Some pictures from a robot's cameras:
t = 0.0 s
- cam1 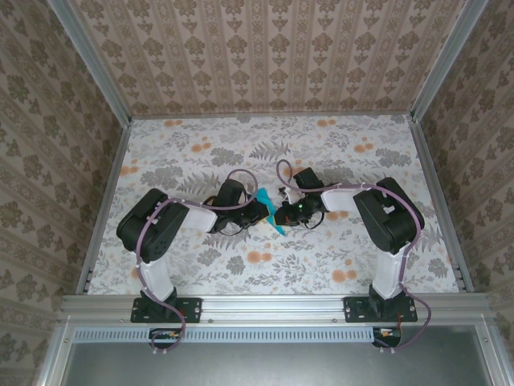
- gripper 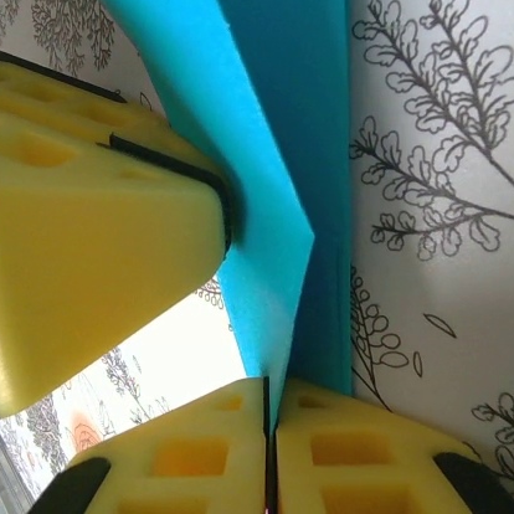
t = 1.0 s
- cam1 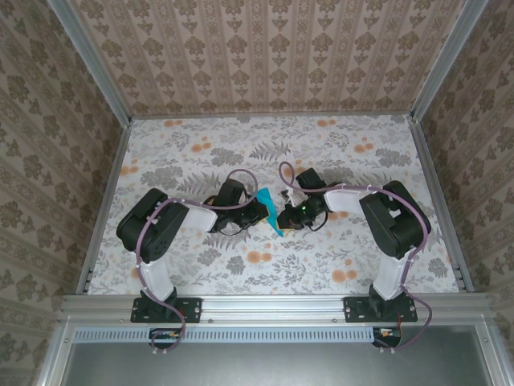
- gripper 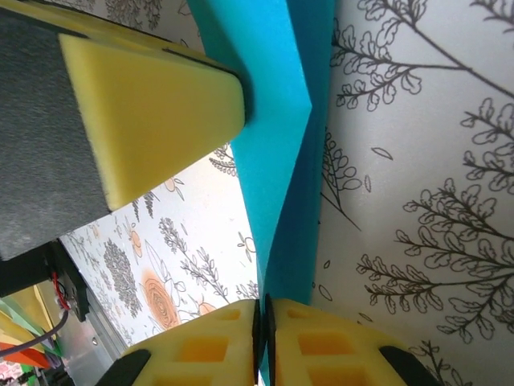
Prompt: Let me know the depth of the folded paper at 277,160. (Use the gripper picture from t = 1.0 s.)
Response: Roughly 0.083 m.

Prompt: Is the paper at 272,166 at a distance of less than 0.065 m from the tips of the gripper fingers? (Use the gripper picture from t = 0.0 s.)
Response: Yes.

